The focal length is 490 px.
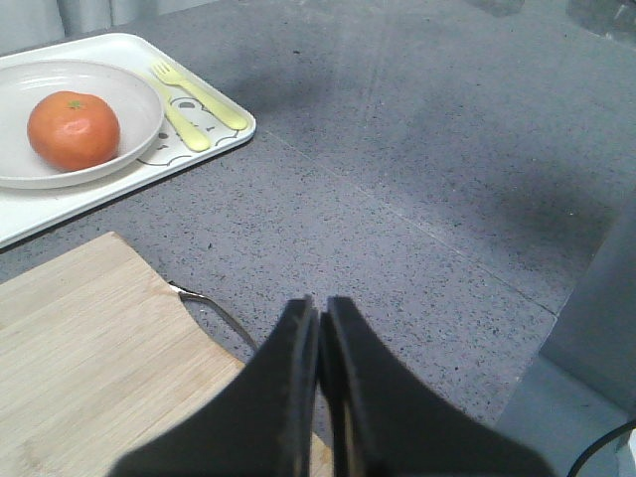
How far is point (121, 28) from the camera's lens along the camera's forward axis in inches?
26.05

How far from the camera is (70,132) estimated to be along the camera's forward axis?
398 mm

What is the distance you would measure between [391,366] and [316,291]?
296 mm

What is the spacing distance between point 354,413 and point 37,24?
2.211ft

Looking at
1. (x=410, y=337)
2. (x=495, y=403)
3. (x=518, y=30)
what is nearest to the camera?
(x=495, y=403)

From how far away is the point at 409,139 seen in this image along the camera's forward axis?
556 millimetres

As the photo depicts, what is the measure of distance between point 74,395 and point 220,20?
1.923 feet

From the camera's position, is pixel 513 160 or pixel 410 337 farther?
pixel 513 160

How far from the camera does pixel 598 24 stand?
0.931 metres

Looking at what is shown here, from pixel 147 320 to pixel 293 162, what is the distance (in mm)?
229

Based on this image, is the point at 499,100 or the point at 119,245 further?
the point at 499,100

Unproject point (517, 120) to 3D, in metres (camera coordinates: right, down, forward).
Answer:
(0.250, -0.121, 0.619)

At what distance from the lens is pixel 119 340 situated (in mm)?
311

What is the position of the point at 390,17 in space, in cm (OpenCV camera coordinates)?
(11.9, -33.3, 81.8)

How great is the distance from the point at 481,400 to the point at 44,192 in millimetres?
379

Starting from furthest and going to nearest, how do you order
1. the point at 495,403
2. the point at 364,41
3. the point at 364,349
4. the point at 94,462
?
1. the point at 364,41
2. the point at 495,403
3. the point at 94,462
4. the point at 364,349

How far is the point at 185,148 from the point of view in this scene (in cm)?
48.2

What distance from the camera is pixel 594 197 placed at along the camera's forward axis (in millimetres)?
520

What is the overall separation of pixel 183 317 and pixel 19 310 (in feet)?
0.338

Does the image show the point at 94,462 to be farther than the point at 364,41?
No

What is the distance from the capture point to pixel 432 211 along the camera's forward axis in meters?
0.469

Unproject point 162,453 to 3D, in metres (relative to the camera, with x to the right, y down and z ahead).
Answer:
(-0.019, 0.029, 0.060)

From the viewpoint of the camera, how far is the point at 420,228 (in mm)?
449
